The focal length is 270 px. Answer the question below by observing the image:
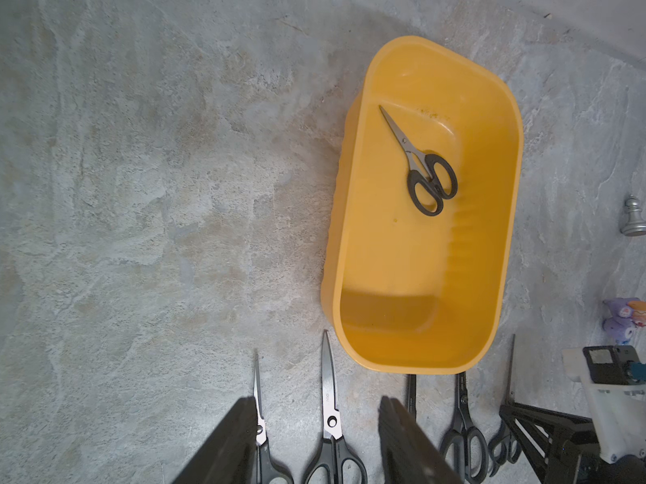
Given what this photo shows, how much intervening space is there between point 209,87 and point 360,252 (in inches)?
7.26

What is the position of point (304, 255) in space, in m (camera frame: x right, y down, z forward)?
(-0.018, 0.012, 0.248)

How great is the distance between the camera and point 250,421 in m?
0.07

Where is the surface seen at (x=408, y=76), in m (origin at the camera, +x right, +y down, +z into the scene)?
(0.074, -0.135, 0.242)

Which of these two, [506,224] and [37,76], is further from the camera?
[506,224]

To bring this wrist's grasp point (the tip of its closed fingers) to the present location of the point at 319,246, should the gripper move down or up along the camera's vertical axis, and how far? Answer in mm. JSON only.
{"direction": "up", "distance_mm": 49}

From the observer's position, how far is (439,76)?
0.782 ft

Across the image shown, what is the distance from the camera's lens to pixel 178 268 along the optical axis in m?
0.21

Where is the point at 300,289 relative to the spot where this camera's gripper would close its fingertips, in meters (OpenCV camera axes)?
(-0.021, -0.012, 0.153)

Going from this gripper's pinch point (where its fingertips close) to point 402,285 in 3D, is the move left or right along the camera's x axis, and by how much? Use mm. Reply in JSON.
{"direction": "right", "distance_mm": 82}

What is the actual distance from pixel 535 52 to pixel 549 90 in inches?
1.85

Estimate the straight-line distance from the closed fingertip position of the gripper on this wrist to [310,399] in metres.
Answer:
0.18

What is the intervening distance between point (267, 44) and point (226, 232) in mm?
153

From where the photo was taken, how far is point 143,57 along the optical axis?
20.6 centimetres

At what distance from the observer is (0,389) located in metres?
0.18

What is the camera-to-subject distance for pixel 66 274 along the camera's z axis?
0.19 metres

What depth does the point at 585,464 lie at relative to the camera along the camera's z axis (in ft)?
0.78

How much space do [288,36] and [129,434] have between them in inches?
13.04

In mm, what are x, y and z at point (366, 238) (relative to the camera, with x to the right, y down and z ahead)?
(42, -2, 266)

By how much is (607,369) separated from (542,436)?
4.51 inches

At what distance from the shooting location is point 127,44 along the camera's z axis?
0.20 meters

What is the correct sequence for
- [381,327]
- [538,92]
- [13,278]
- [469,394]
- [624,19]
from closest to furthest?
1. [13,278]
2. [381,327]
3. [469,394]
4. [538,92]
5. [624,19]

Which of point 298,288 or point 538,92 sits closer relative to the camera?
point 298,288

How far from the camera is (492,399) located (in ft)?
1.07

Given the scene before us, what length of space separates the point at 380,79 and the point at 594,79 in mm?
345

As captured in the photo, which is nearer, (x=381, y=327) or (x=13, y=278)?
(x=13, y=278)

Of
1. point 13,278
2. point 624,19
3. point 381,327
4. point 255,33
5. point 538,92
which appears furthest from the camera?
point 624,19
